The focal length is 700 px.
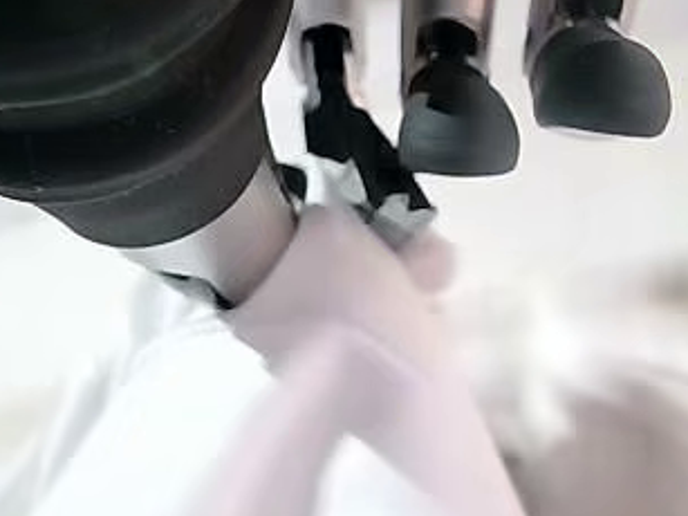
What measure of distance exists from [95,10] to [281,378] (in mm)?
97

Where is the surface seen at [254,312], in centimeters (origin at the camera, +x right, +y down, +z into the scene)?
(-2.0, 1.2, 15.4)

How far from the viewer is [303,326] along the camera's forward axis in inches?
5.88

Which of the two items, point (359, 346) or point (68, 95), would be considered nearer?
point (68, 95)

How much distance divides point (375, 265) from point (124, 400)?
2.61 inches

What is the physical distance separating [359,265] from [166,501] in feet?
0.204

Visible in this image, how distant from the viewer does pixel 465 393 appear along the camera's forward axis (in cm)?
15.0

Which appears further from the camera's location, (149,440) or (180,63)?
(149,440)

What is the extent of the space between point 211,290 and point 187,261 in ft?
0.064

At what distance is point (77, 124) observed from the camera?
0.079 metres

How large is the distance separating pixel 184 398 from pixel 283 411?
2.4cm

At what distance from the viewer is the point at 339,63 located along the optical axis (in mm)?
145

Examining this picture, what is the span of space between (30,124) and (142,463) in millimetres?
92

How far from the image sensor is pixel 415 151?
0.131 m

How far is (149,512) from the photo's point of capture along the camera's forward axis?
5.59 inches

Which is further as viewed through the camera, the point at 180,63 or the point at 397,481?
the point at 397,481

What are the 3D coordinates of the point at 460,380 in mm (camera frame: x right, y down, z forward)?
(25, 26, 152)

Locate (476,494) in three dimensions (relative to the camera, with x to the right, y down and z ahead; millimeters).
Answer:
(25, 45, 137)

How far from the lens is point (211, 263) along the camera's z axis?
0.138 metres

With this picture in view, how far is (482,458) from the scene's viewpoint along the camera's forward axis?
14.4 centimetres

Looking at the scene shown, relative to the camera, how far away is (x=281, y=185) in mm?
146
